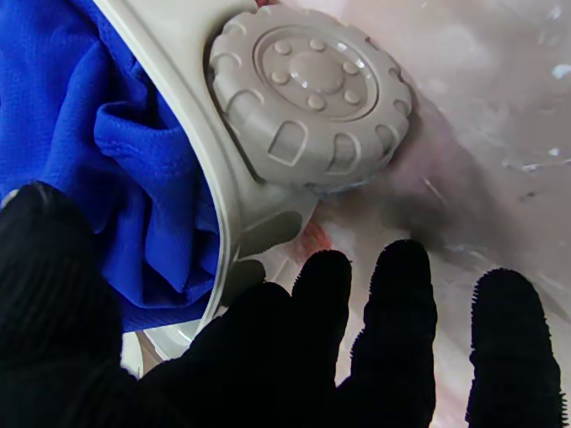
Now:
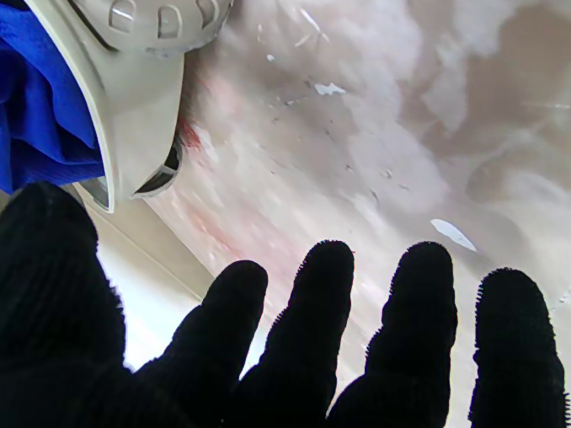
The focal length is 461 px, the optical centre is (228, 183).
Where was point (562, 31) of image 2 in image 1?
out of view
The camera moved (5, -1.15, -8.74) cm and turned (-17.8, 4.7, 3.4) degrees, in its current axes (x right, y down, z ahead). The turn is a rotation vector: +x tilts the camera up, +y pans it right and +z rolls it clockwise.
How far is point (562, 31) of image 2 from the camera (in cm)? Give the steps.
Match in image 1: out of view, so can't triangulate
Depth by eye ≈ 10.1 cm
